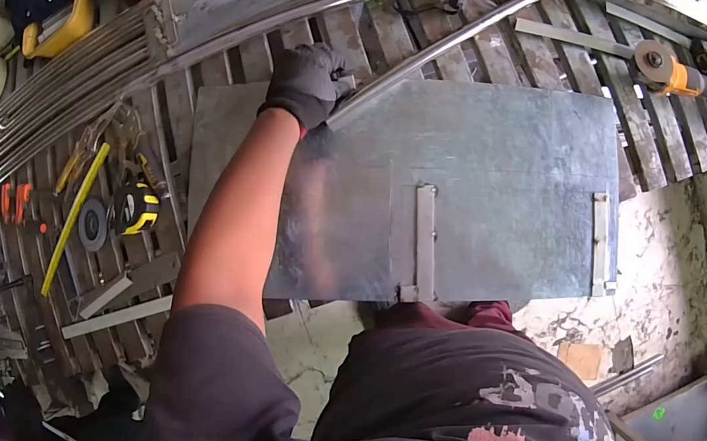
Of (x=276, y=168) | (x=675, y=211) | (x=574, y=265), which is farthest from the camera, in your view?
(x=675, y=211)

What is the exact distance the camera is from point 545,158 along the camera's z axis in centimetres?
59.2

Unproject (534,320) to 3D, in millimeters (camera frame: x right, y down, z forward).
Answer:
(681, 384, 1406)

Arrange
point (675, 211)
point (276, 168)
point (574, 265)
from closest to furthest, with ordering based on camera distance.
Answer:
point (276, 168) → point (574, 265) → point (675, 211)

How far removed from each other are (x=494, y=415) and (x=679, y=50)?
78.6 centimetres

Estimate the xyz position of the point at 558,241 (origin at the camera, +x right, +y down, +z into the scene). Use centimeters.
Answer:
(32.6, 3.3, 59.0)

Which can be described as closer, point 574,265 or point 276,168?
point 276,168

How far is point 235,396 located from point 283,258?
0.378 meters

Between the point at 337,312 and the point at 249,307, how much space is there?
1.099 m

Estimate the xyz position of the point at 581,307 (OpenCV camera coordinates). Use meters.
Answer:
(0.894, 0.346, 1.400)

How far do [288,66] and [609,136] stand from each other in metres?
0.533

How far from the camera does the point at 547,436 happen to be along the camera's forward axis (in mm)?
291

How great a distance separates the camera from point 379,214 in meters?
0.610

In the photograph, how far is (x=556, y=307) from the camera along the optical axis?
140.1cm

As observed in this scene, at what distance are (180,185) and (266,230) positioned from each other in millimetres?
297

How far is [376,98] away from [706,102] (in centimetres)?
66.7

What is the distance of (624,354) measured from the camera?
4.522 ft

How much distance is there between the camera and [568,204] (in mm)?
590

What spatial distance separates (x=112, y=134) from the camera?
25.57 inches

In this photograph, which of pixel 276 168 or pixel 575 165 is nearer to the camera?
pixel 276 168

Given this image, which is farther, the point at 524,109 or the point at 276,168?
the point at 524,109

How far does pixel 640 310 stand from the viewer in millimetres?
1379

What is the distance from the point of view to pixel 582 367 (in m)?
1.406
